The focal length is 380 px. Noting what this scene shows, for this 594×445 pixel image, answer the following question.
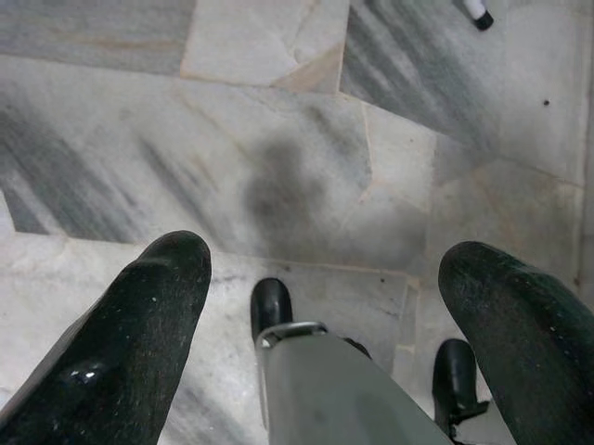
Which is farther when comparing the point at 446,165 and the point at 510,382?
the point at 446,165

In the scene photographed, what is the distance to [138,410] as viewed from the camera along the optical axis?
61 mm

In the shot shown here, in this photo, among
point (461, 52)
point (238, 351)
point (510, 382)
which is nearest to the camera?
point (510, 382)

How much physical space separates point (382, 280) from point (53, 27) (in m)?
0.727

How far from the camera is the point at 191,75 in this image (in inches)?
26.32

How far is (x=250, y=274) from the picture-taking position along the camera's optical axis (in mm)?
639

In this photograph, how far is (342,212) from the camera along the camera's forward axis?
26.08 inches

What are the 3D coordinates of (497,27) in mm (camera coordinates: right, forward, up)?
(387, 738, 385)

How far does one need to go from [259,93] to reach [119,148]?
0.259 meters

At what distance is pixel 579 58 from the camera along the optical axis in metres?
0.747

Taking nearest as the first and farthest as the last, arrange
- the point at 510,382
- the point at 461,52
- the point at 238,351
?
the point at 510,382
the point at 238,351
the point at 461,52

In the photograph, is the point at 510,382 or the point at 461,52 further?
the point at 461,52

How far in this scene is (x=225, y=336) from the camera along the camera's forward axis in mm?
625

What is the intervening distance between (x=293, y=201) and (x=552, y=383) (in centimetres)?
60.1

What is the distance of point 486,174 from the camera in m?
0.696

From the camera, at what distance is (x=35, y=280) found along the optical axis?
61.2 cm

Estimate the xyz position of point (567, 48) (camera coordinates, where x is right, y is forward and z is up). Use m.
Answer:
(0.529, 0.748, 0.347)

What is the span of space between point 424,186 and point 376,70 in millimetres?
233

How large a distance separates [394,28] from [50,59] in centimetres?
62.2

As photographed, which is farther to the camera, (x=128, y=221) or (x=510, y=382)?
(x=128, y=221)

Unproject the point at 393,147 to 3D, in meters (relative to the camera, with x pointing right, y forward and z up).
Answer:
(0.167, 0.685, 0.136)

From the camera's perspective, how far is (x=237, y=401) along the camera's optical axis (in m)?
0.612

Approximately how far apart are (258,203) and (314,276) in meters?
0.157
